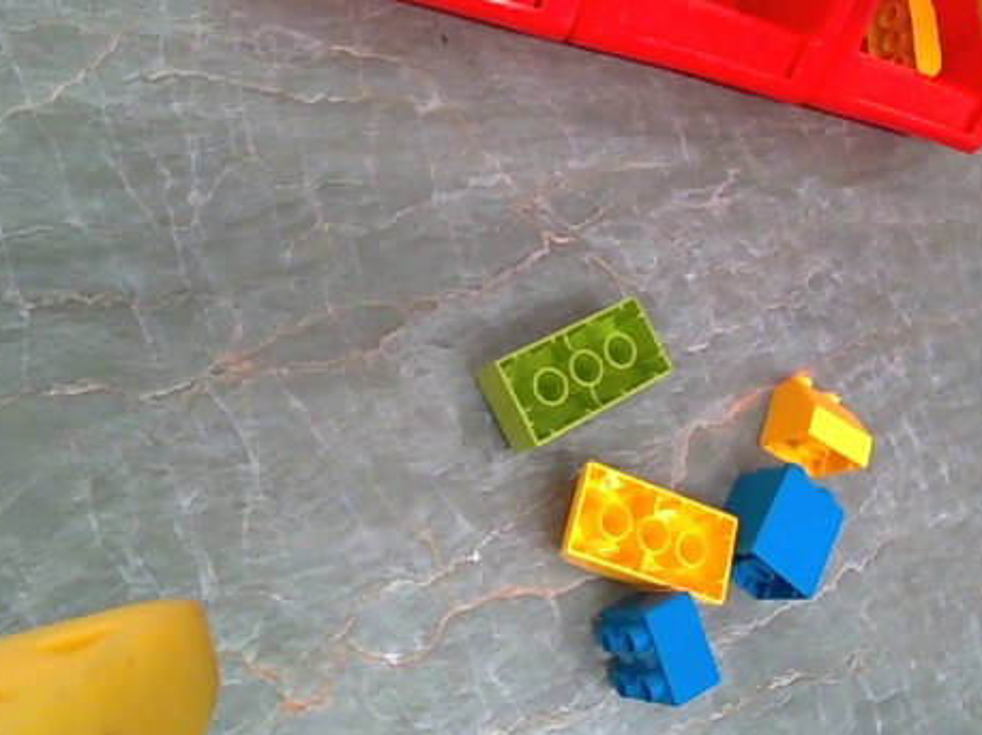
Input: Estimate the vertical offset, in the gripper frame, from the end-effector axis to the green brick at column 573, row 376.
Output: 70 millimeters down.
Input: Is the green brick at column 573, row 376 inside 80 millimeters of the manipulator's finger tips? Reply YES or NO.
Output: NO.
